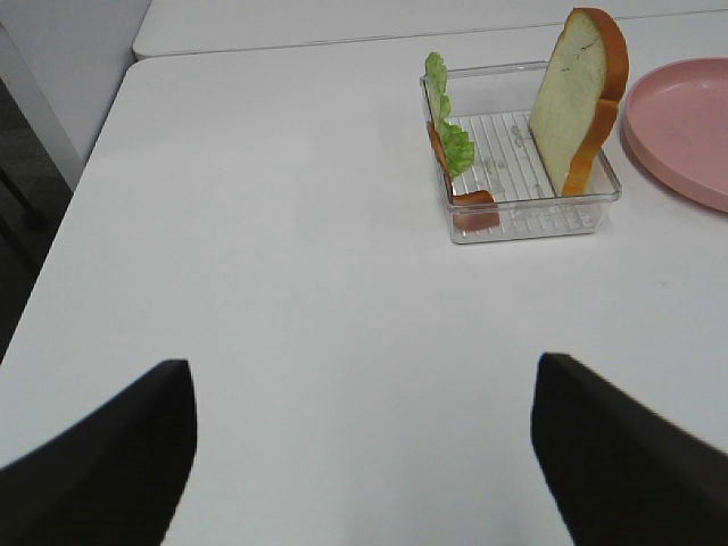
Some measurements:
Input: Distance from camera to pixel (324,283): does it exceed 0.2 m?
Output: Yep
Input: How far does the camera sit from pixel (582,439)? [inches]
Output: 3.9 in
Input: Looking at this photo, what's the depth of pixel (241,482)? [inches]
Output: 13.9 in
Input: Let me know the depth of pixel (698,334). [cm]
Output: 40.2 cm
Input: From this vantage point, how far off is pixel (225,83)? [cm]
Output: 64.8 cm
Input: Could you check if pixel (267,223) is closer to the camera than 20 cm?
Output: Nope
